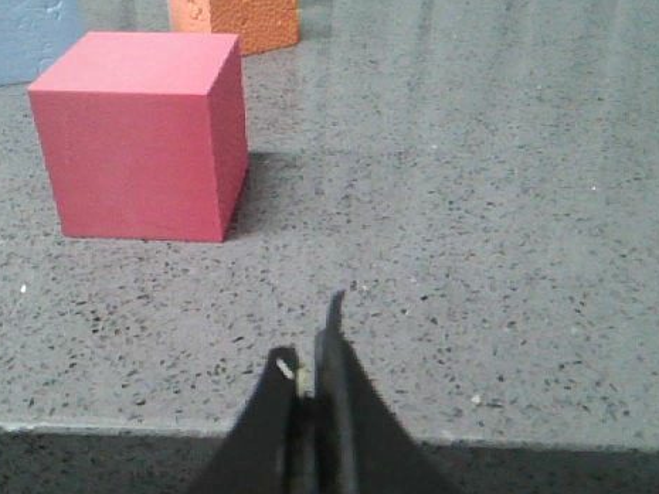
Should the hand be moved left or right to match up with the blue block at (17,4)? left
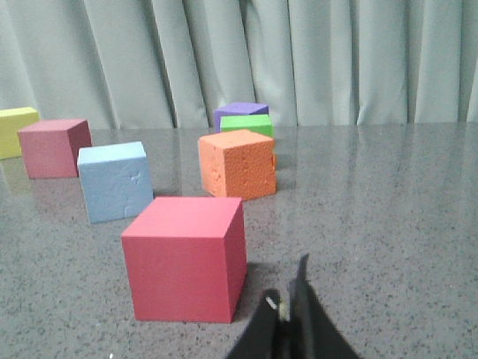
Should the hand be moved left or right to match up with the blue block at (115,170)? left
